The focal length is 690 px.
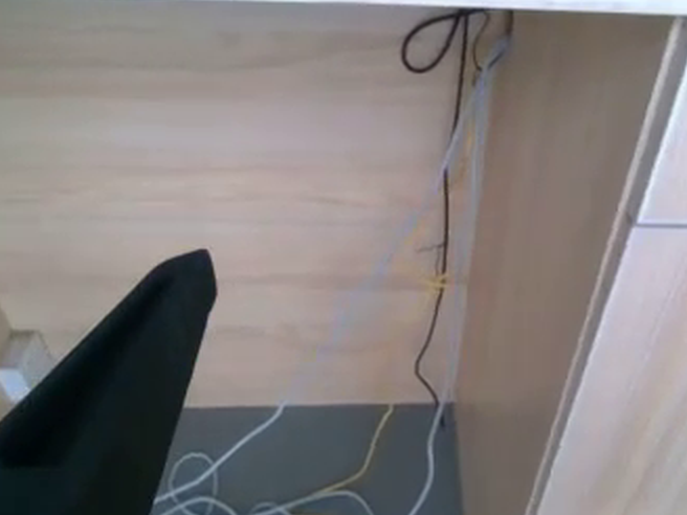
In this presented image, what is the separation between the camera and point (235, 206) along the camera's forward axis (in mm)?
996

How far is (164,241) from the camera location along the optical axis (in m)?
1.045

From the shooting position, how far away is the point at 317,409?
4.076 ft

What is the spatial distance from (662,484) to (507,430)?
0.186m

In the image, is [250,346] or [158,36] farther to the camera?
[250,346]

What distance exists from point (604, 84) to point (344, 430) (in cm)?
88.2

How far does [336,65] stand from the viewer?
2.828ft

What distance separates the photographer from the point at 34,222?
40.66 inches

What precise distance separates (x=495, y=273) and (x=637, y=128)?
43.8 centimetres

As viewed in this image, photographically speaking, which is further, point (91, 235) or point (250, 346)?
point (250, 346)

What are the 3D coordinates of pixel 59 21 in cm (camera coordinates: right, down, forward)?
(-31.8, -26.6, 85.2)

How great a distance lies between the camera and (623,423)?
536mm

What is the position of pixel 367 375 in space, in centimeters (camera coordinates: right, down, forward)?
(4.5, 20.9, 120.9)

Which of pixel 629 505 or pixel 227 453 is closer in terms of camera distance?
pixel 629 505

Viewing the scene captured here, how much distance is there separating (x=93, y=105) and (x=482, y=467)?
67.9cm

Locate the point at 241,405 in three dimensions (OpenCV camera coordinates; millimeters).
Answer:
(-178, 267, 1261)

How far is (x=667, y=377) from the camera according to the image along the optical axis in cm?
50.0

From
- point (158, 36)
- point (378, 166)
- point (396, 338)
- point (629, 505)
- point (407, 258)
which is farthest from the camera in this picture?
point (396, 338)

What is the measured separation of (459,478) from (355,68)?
67.8 centimetres

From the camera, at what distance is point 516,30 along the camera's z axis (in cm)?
73.8

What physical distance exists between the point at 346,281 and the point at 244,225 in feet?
0.579

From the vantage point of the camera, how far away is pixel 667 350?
1.578 feet

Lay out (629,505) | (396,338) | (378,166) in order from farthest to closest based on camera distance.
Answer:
(396,338)
(378,166)
(629,505)
